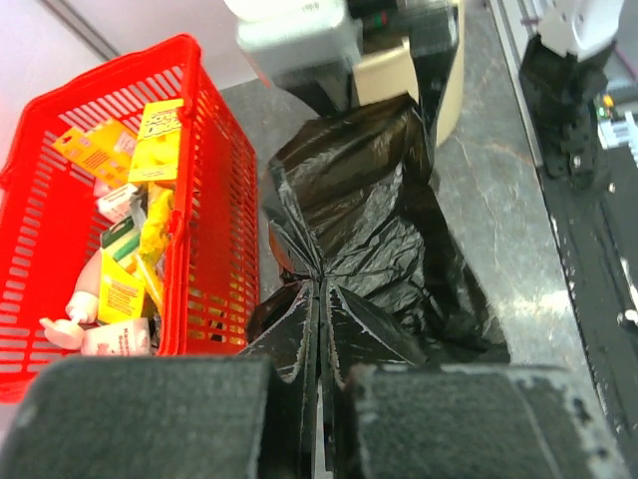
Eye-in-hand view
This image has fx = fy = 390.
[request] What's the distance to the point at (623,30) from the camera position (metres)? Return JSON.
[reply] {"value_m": 0.575}
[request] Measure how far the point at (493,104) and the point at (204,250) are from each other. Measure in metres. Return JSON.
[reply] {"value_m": 0.483}
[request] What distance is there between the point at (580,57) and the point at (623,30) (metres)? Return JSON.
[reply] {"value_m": 0.258}
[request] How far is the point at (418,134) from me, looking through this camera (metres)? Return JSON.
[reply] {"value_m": 0.206}
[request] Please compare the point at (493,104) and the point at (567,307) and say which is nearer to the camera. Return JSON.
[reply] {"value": "point at (567,307)"}
